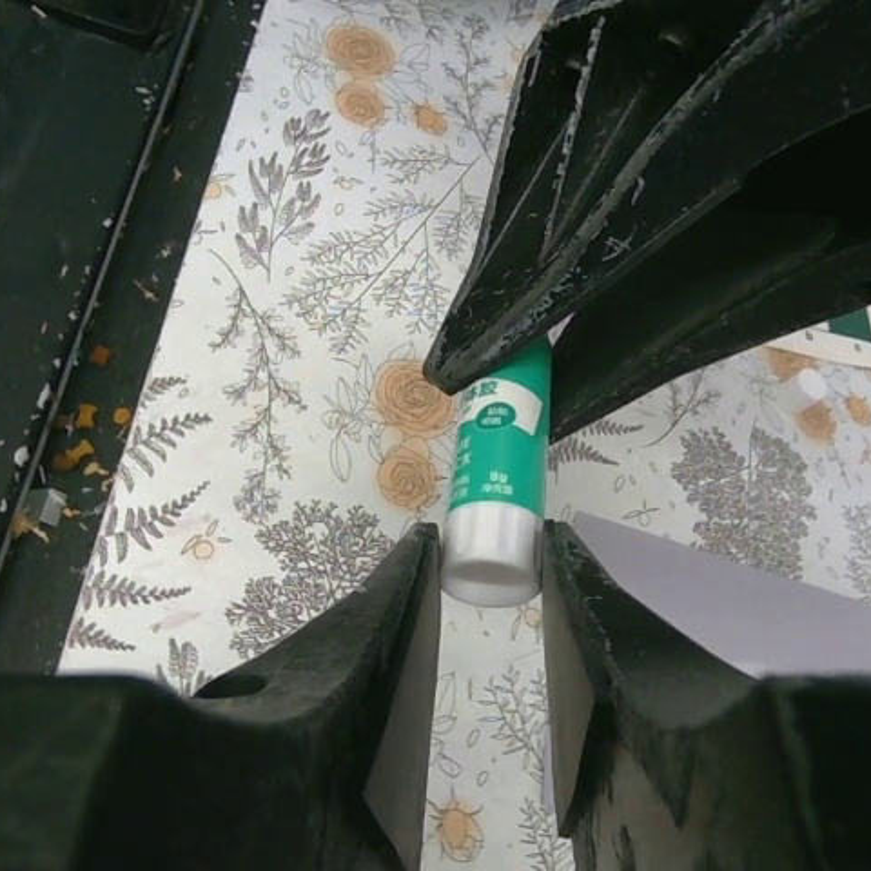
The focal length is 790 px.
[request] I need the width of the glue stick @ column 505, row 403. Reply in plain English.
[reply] Somewhere near 1.8cm.
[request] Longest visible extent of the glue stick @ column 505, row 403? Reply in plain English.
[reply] Roughly 4.8cm.
